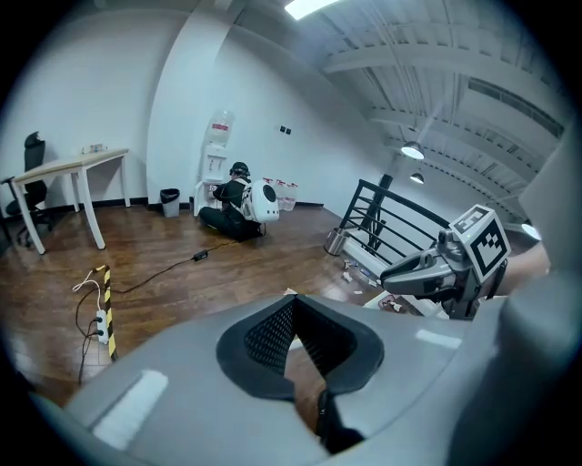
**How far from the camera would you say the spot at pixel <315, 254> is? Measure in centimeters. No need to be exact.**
161 centimeters

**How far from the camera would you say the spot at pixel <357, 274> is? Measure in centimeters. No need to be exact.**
148 centimeters

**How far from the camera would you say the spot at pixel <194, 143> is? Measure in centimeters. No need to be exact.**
135 centimeters

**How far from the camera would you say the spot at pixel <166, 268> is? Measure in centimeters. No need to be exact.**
80 centimeters

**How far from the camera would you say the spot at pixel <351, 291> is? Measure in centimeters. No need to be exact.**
120 centimeters

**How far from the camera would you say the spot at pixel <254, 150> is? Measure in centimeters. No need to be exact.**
193 centimeters

